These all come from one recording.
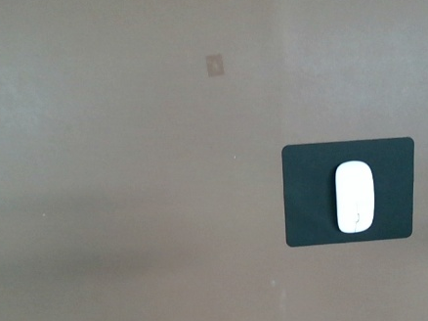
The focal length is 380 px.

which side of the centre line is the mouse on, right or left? Right
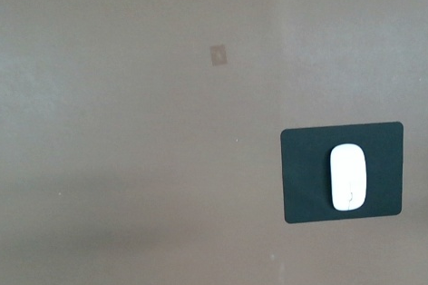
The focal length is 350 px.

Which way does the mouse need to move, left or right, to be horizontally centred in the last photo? Left
